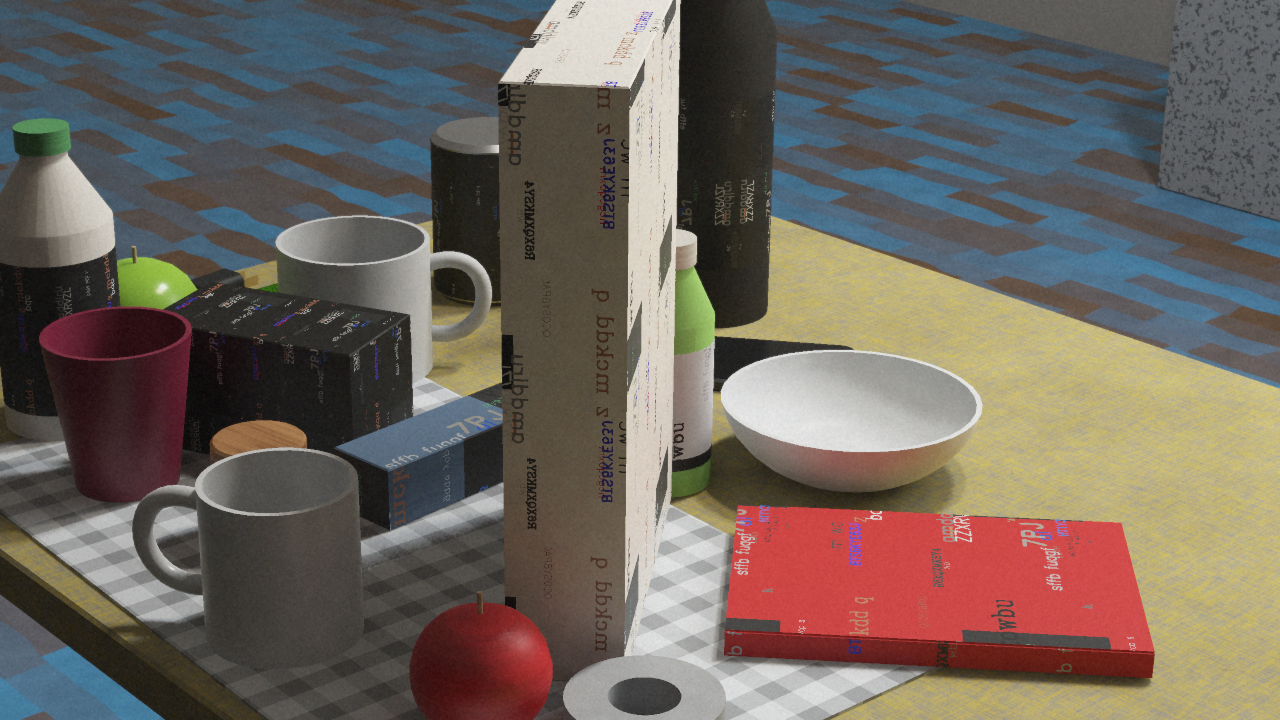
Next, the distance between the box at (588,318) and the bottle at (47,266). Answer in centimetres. approx. 41 centimeters
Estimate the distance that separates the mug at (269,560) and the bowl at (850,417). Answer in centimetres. approx. 40 centimeters
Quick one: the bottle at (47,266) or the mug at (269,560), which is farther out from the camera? the bottle
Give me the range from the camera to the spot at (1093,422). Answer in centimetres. approx. 129 centimeters
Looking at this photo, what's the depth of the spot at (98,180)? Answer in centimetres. approx. 376 centimeters
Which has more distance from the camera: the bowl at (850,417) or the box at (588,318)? the bowl
